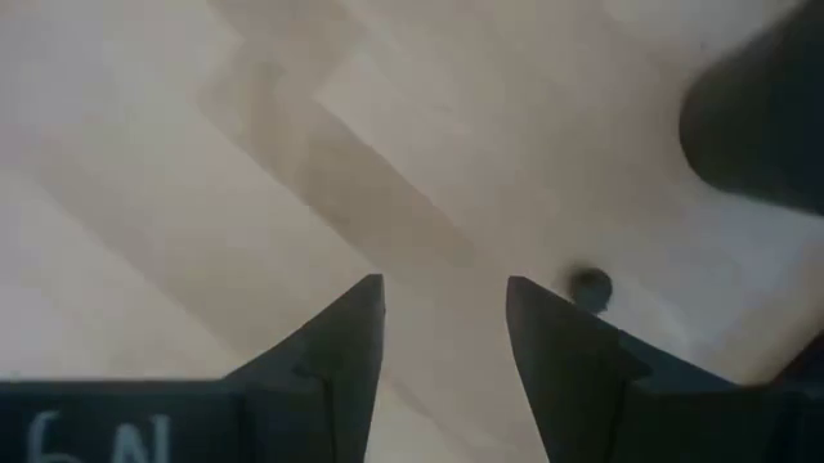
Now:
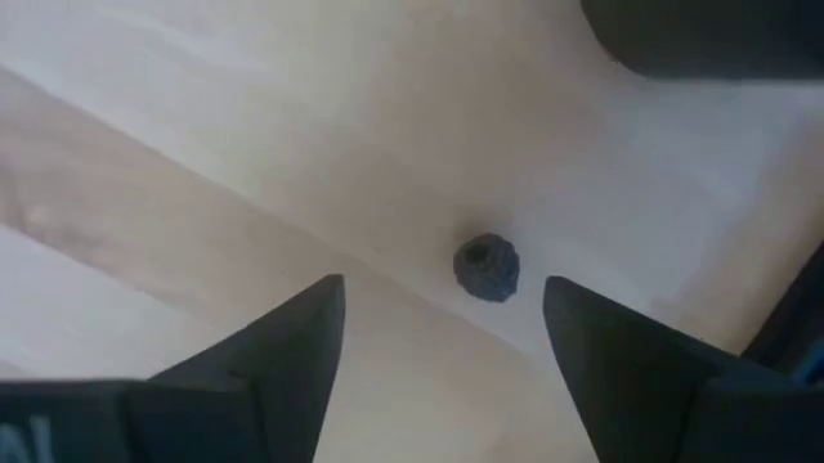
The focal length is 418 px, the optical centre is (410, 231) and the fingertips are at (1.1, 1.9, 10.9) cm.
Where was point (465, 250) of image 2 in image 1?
[579, 275]
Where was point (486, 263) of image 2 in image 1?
[592, 285]
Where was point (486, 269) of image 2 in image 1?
[590, 288]
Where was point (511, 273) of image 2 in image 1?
[606, 297]
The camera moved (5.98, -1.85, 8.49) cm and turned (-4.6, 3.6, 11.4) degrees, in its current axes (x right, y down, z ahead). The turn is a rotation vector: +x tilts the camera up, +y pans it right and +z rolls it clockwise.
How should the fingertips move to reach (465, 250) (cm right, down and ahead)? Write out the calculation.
Match in image 1: (579, 275)
Lens distortion: small
Corrected for the turn = (579, 275) rotated by (4.6, -3.6, -11.4) degrees = (551, 210)
Parallax in x = 551 − 465 = 86 px
Pixels from centre = 551 − 410 = 141 px
Depth = (focal length × move right − pixels from centre × move ahead) / parallax = (418 × 5.98 − 141 × 8.49) / 86 = (2499.64 − 1197.09) / 86 = 1302.55 / 86 = 15.1 cm
Right of the camera = (x − centre x) × depth / focal length = (465 − 410) × 15.1 / 418 = 2.0 cm
Down from the camera = (y − centre y) × depth / focal length = (250 − 231) × 15.1 / 418 = 0.7 cm
From the fingertips = (right, down, depth) − fingertips = (2.0, 0.7, 15.1) − (1.1, 1.9, 10.9) = (0.9, -1.2, 4.2) cm
Between the fingers? no
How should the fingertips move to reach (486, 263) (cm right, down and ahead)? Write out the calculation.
Match in image 1: (592, 285)
Lens distortion: small
Corrected for the turn = (592, 285) rotated by (4.6, -3.6, -11.4) degrees = (565, 217)
Parallax in x = 565 − 486 = 79 px
Pixels from centre = 565 − 410 = 155 px
Depth = (focal length × move right − pixels from centre × move ahead) / parallax = (418 × 5.98 − 155 × 8.49) / 79 = (2499.64 − 1315.95) / 79 = 1183.69 / 79 = 15.0 cm
Right of the camera = (x − centre x) × depth / focal length = (486 − 410) × 15.0 / 418 = 2.7 cm
Down from the camera = (y − centre y) × depth / focal length = (263 − 231) × 15.0 / 418 = 1.1 cm
From the fingertips = (right, down, depth) − fingertips = (2.7, 1.1, 15.0) − (1.1, 1.9, 10.9) = (1.6, -0.8, 4.1) cm
Between the fingers? no
